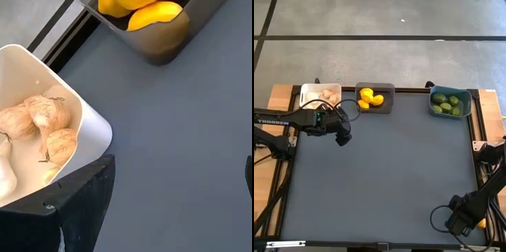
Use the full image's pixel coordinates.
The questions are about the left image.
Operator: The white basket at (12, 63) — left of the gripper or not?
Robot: Yes
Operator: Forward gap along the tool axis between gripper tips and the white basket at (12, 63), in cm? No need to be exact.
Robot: 17 cm
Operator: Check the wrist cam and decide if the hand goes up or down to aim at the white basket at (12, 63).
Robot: Up
